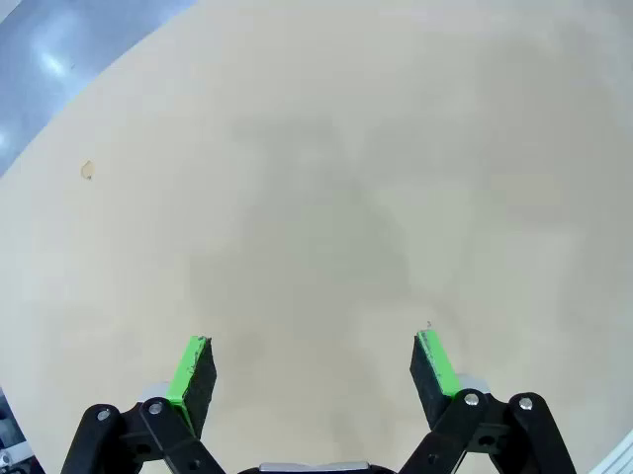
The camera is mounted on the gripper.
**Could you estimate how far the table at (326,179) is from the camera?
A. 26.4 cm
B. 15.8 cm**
A

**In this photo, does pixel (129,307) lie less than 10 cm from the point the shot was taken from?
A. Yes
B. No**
B

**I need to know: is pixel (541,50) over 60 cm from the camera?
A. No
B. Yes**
A

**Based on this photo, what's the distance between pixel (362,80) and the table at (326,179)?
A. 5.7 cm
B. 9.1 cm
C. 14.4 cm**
B

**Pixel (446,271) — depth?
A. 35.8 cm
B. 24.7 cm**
B

